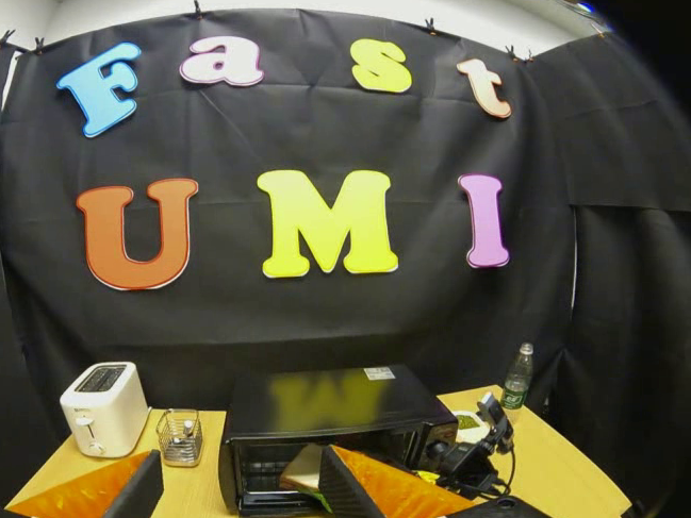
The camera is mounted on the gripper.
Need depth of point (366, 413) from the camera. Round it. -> 45 centimeters
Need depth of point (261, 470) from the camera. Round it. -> 45 centimeters
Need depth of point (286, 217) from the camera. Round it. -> 81 centimeters
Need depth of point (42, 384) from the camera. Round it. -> 60 centimeters
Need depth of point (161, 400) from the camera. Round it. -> 71 centimeters
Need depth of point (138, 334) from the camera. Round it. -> 69 centimeters
